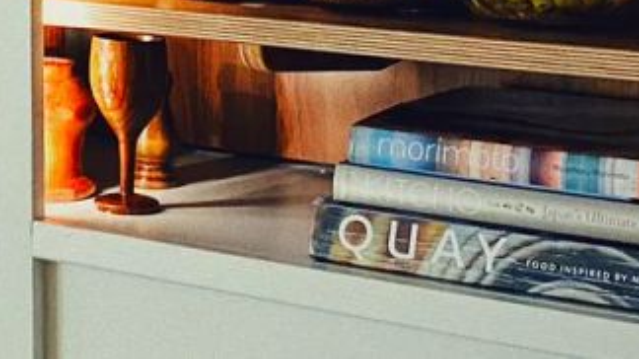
<question>What's the real length of the wooden goblet at (127, 105), longest dimension?</question>
<answer>0.13 meters</answer>
<question>I'd like to know the width of the wooden goblet at (127, 105).</question>
<answer>0.05 meters</answer>
